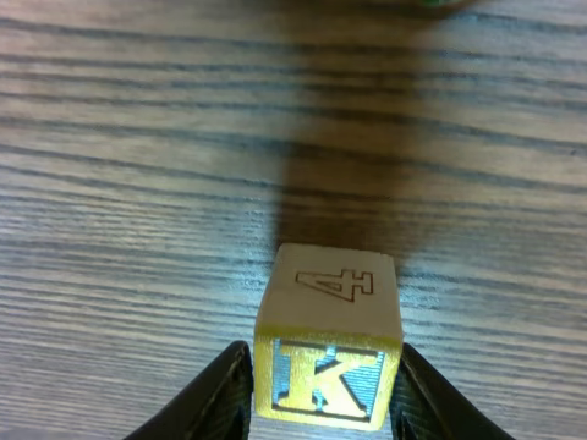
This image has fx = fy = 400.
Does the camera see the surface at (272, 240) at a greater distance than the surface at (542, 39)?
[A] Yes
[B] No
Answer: A
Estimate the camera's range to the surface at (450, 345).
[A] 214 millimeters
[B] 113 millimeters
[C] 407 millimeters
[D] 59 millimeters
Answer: B
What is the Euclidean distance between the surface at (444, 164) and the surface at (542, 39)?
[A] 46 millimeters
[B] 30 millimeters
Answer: B
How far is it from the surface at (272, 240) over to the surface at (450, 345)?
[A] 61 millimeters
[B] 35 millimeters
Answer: A
